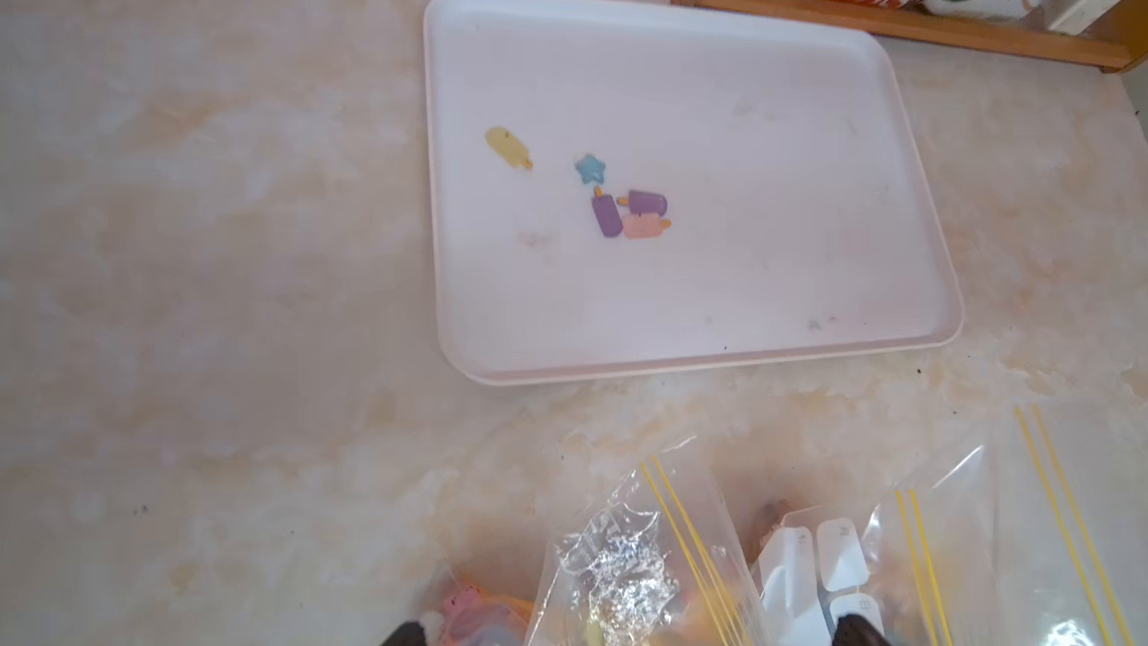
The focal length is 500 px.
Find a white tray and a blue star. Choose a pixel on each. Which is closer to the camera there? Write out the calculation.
White tray: pixel (733, 114), depth ≈ 38.8 cm
Blue star: pixel (590, 167), depth ≈ 34.7 cm
Depths: 34.7 < 38.8
Closer: blue star
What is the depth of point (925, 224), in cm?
40.3
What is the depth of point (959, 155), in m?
0.44
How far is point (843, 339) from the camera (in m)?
0.36
